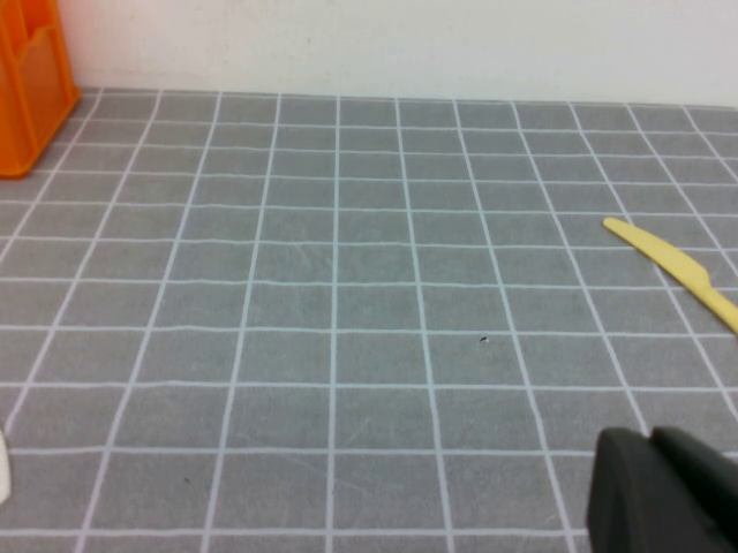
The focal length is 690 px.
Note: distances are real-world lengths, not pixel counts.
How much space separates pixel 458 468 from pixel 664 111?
0.411 m

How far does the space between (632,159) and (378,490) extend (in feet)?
1.133

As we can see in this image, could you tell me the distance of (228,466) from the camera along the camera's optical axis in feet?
0.993

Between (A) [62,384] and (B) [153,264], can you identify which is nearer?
(A) [62,384]

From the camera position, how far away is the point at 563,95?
0.583 m

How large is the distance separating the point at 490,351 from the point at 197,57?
1.186ft

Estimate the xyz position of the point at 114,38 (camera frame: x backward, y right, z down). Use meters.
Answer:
(-0.554, -0.196, -0.204)

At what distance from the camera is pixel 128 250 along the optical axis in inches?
16.38

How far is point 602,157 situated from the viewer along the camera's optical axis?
0.517 m

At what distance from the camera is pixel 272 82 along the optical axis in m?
0.577

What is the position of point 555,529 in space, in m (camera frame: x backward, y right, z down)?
(-0.285, 0.079, 0.096)

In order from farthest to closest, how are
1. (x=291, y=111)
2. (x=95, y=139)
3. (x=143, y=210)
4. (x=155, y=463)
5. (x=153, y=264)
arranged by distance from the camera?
(x=291, y=111), (x=95, y=139), (x=143, y=210), (x=153, y=264), (x=155, y=463)

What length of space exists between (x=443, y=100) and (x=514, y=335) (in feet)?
0.922

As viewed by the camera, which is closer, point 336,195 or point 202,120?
point 336,195

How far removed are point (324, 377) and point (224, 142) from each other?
0.250 m

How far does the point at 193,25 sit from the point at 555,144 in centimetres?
29.6

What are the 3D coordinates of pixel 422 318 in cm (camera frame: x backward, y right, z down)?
(-37.8, 3.3, 1.3)

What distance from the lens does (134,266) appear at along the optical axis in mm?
405

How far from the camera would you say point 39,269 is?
0.400 meters

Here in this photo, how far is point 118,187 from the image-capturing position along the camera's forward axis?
46.8 centimetres

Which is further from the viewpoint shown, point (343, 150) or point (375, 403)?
point (343, 150)

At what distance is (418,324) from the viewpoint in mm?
374

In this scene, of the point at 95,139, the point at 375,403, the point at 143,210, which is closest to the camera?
the point at 375,403
